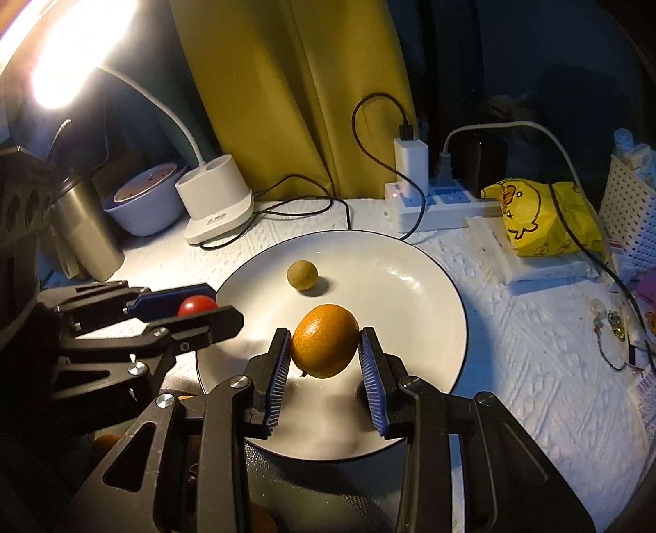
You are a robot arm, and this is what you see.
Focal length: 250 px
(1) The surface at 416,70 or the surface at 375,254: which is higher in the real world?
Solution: The surface at 416,70
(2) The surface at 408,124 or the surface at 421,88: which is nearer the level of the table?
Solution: The surface at 408,124
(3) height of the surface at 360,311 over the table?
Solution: 0 mm
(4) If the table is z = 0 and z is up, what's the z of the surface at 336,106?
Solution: 121 mm
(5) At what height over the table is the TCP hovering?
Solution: 38 mm
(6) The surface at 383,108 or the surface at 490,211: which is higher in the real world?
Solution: The surface at 383,108
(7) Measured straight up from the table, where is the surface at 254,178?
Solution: 38 mm
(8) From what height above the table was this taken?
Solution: 151 mm
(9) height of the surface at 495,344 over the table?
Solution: 0 mm
